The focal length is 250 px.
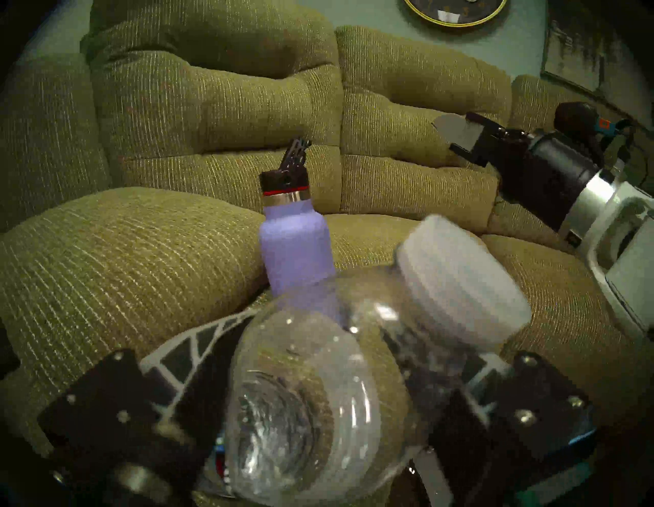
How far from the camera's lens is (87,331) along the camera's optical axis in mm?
137

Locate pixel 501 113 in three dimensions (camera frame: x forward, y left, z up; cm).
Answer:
(83.5, -67.7, 53.4)

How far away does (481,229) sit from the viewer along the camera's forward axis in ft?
3.062

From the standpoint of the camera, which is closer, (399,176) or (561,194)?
(561,194)

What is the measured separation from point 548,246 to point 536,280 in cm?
45.0

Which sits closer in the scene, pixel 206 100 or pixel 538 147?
pixel 538 147

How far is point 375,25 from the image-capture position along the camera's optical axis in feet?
3.869

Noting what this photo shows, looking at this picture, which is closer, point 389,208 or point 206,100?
point 206,100

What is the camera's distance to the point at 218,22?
1.511 feet

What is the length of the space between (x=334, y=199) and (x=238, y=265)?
61.4 cm

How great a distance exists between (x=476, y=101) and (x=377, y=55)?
405 millimetres

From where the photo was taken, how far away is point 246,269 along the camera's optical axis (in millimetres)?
267

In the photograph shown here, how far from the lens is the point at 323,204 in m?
0.788

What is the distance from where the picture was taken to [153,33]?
377 millimetres

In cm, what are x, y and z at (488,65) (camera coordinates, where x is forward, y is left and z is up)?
(81.9, -64.9, 74.4)

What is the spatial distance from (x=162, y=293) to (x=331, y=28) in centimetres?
96.9

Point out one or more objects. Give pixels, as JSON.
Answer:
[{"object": "blurred clear bottle", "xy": [319, 382]}]

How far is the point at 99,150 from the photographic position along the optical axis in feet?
1.380
